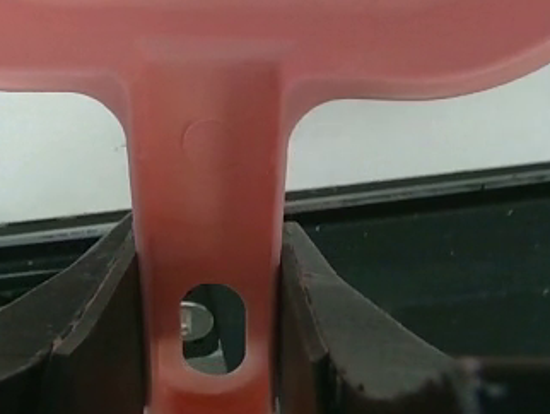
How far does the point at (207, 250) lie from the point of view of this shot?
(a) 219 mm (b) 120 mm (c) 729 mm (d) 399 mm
b
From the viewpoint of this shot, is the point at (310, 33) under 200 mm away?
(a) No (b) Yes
b
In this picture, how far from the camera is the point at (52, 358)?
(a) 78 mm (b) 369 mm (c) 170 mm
a
